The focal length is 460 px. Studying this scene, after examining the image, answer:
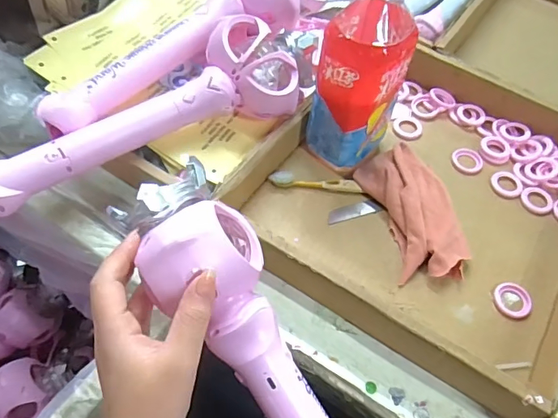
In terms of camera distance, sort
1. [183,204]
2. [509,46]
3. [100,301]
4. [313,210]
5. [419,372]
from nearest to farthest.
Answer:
[100,301] < [183,204] < [419,372] < [313,210] < [509,46]

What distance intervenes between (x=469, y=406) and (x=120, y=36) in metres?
0.545

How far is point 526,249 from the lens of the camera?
0.500 m

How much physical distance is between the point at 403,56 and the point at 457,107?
0.669ft

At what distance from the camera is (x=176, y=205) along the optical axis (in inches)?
12.78

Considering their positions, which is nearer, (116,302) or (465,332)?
(116,302)

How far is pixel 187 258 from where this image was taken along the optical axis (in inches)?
11.51

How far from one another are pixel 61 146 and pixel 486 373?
418 mm

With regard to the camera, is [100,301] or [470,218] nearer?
[100,301]

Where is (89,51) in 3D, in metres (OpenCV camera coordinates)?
(-0.213, -0.177, 0.540)

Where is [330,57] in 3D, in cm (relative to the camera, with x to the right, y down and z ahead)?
(4.9, -14.5, 44.8)

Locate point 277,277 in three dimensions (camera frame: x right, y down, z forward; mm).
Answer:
(-1, 69, 462)

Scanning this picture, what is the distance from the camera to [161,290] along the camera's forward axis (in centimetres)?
29.7

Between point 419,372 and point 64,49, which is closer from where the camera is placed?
point 419,372

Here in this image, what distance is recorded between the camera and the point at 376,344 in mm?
432

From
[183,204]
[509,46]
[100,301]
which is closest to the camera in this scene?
[100,301]

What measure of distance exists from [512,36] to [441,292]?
488 mm

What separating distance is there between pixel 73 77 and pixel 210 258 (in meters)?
0.322

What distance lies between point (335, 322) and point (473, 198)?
0.236m

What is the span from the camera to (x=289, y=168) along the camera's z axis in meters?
0.546

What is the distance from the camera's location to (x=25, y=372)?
1.995 feet

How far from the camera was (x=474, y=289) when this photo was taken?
46.5cm

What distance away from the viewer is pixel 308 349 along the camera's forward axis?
42.2cm
